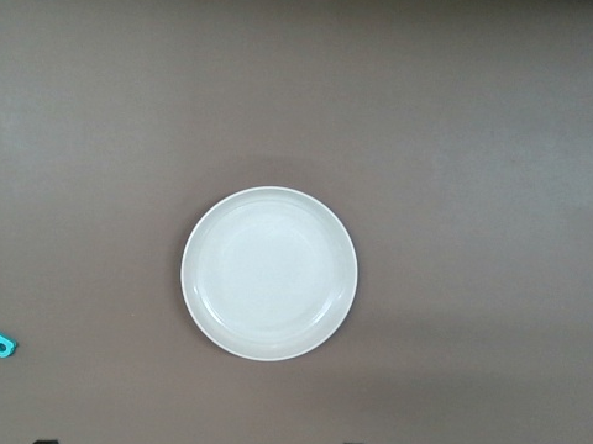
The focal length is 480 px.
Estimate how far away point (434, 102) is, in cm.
53.4
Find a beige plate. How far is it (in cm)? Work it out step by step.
Location: (269, 273)
Endpoints: (180, 273), (357, 273)
Apparent size = 357 - 180 = 177 px
Actual size ≈ 19.9 cm
Depth = focal length · actual size / apparent size = 480 · 19.9 / 177 = 54.0 cm
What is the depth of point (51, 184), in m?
0.545
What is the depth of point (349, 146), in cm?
54.0
